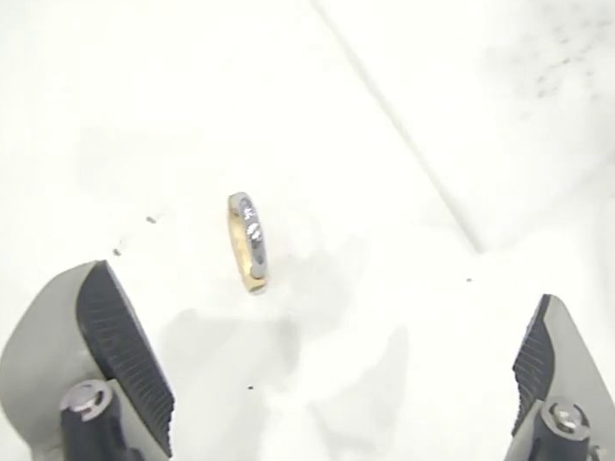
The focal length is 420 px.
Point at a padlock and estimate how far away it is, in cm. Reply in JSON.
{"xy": [248, 243], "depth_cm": 20.0}
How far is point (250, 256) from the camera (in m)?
0.20
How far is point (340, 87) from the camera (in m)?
0.25
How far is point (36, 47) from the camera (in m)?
0.21
